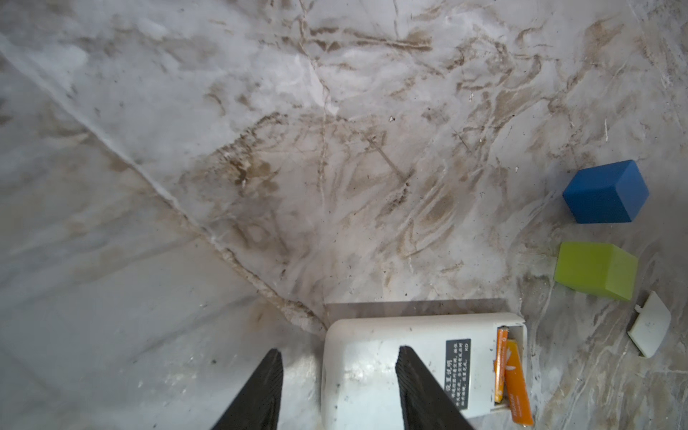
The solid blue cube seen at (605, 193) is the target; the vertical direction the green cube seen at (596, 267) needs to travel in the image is up.
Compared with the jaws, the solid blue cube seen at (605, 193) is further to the right in the image.
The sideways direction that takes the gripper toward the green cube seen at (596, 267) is right.
